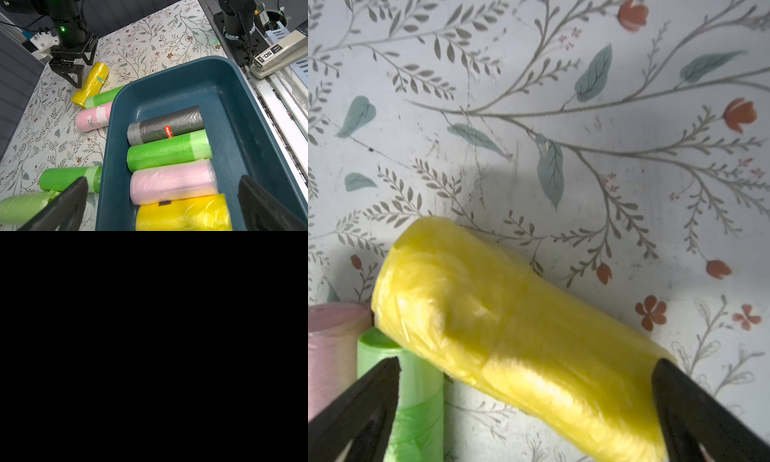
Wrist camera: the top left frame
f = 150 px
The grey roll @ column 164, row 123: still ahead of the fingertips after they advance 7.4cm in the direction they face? yes
